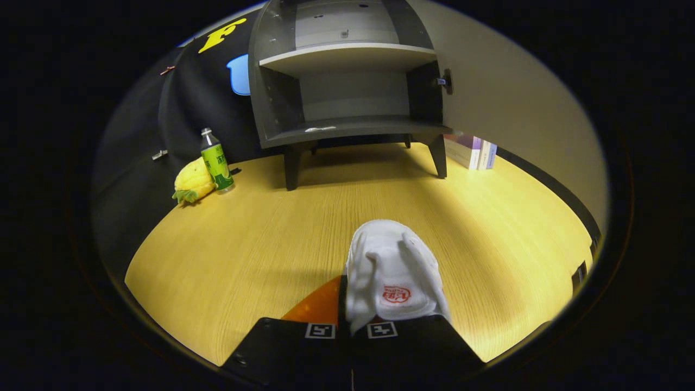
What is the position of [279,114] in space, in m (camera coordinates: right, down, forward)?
(-0.157, -0.217, 0.317)

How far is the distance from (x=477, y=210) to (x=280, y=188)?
39.5 centimetres

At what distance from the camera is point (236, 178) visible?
1.581ft

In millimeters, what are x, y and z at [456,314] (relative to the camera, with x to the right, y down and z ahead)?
(98, 120, 111)

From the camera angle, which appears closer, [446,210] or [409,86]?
[446,210]

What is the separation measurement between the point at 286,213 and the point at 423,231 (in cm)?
21.9

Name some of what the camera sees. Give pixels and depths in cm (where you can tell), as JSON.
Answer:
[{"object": "white shoe", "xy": [392, 269]}, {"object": "grey shoe cabinet", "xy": [347, 128], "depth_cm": 28.6}, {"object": "green bottle", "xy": [215, 160], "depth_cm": 33.8}, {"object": "yellow plush toy", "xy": [191, 183]}, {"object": "wooden table", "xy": [244, 244], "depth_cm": 22.6}]

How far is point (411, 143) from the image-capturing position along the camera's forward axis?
0.600m

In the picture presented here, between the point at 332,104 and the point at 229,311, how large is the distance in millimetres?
617

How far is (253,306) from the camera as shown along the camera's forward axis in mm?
138

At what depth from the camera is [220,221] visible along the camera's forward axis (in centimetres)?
28.4

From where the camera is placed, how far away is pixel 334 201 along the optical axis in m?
0.307

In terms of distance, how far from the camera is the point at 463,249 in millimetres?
180

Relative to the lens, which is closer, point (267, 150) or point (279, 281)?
point (279, 281)

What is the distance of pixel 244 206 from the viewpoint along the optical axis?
1.068 feet

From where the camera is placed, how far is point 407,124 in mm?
288

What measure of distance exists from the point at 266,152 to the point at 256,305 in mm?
646

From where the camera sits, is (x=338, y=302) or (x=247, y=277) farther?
(x=247, y=277)
